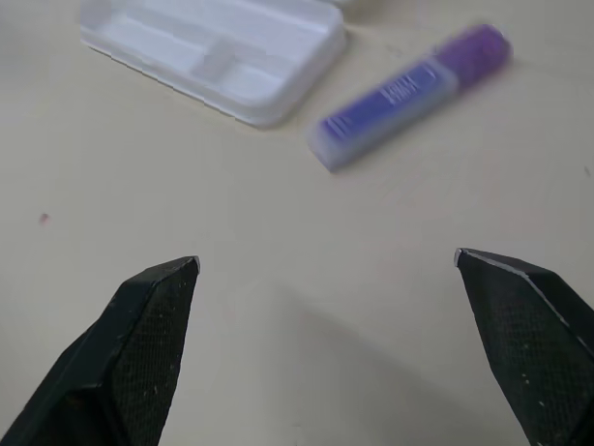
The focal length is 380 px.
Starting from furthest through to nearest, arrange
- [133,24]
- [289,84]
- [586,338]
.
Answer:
[133,24]
[289,84]
[586,338]

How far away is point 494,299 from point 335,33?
0.632 ft

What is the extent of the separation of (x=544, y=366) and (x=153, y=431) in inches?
2.84

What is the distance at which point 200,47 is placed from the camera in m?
0.25

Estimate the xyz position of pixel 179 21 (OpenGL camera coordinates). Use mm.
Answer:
(-83, 143, -268)

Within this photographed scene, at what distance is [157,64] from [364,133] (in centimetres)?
14.3

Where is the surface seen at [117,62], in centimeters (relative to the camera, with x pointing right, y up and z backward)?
(-12.7, 11.4, -26.6)

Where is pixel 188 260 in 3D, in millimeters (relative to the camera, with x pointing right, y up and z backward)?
(-28, -10, -97)

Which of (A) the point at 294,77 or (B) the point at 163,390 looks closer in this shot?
(B) the point at 163,390

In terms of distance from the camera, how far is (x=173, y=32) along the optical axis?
0.26 metres

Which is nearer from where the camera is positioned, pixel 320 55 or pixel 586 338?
pixel 586 338

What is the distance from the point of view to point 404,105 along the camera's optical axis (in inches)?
7.38

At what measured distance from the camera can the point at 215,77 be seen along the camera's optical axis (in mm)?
234

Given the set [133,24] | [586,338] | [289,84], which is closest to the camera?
[586,338]

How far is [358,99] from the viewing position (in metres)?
0.19

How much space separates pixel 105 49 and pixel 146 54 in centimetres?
4.9

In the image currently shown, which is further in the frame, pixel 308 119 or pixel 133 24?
pixel 133 24

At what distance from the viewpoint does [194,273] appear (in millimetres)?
100

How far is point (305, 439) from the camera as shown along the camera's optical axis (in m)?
0.11

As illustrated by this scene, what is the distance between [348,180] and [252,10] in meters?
0.15

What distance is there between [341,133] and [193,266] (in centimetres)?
11.3

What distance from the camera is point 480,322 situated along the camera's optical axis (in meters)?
0.09

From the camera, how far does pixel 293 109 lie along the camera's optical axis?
21.7cm
